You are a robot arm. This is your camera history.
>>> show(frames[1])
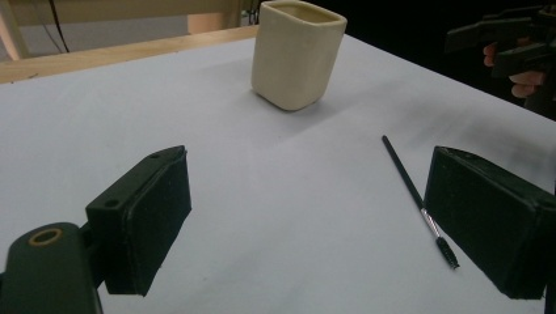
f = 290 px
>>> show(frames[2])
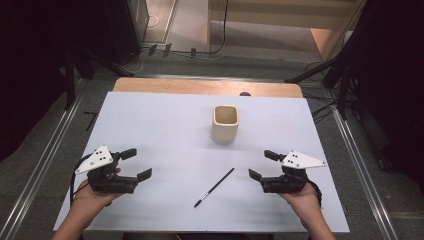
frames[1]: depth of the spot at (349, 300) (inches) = 7.5
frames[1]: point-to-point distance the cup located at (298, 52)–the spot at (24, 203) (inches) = 10.5
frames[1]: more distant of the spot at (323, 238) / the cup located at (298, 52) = cup located at (298, 52)
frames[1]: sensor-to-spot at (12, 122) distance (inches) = 10.1
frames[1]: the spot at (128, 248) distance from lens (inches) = 2.5
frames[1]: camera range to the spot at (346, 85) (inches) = 17.4
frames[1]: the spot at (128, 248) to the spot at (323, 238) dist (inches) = 7.1
